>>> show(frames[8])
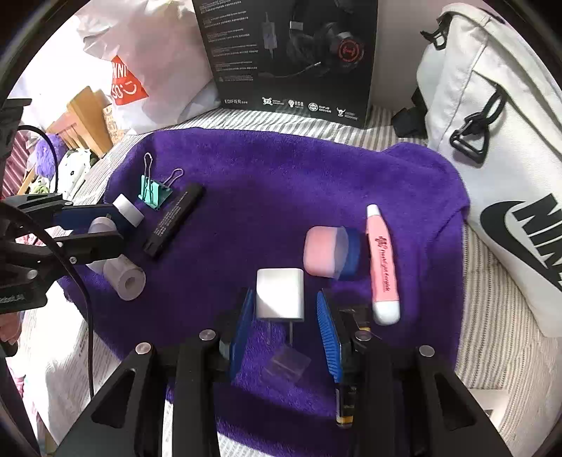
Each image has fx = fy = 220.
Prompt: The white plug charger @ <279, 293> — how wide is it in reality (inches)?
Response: 1.0

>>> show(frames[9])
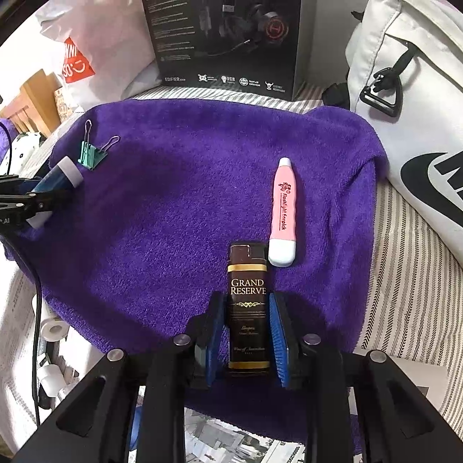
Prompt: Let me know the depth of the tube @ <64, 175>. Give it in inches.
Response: 5.9

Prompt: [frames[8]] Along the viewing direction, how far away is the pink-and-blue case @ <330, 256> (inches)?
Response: 5.1

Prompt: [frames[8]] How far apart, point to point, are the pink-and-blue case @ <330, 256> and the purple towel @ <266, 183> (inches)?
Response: 3.6

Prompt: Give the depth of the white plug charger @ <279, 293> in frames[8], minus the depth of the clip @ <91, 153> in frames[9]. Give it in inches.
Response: -2.4

